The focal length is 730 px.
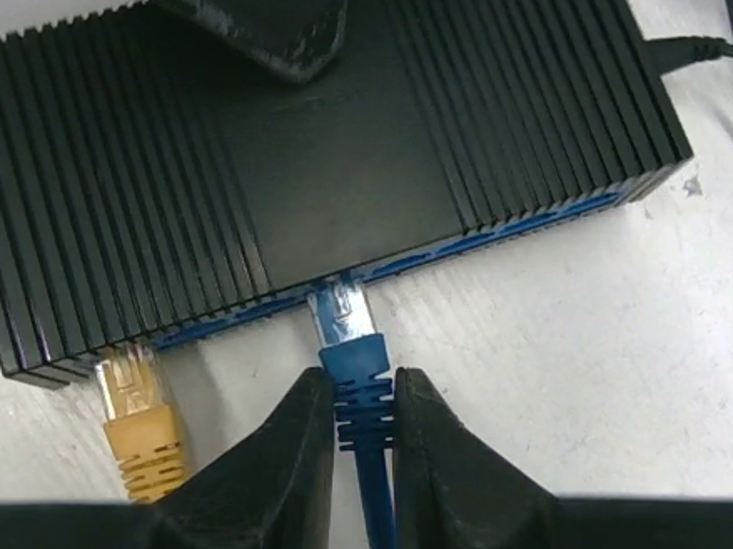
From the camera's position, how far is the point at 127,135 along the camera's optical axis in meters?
0.141

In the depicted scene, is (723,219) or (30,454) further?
(723,219)

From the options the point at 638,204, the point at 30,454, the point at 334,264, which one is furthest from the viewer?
the point at 638,204

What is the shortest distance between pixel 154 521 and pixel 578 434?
15.2 cm

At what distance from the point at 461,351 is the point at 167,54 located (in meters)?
0.092

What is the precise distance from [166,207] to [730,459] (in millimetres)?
147

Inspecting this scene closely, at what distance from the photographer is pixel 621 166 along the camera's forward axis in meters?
0.144

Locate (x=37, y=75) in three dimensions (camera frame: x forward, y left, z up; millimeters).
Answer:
(141, 63, 38)

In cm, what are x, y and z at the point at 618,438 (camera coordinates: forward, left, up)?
(17.5, -6.2, -4.0)

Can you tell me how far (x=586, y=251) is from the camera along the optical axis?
0.178 meters

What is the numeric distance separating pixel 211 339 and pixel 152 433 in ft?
0.097

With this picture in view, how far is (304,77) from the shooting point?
0.139 meters

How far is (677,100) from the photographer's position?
184 millimetres

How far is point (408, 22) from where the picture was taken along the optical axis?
147 mm

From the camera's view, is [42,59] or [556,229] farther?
[556,229]

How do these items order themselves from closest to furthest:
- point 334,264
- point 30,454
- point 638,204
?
point 334,264 < point 30,454 < point 638,204

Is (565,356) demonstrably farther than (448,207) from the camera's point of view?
Yes

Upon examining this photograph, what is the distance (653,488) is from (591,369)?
0.108 feet

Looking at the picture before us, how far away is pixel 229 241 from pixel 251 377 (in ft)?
0.135

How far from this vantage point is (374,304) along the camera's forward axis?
0.561 feet

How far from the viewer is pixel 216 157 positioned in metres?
0.141

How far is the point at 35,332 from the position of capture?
0.442 ft

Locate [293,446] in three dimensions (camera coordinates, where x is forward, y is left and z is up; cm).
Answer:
(9.9, 1.0, -2.3)
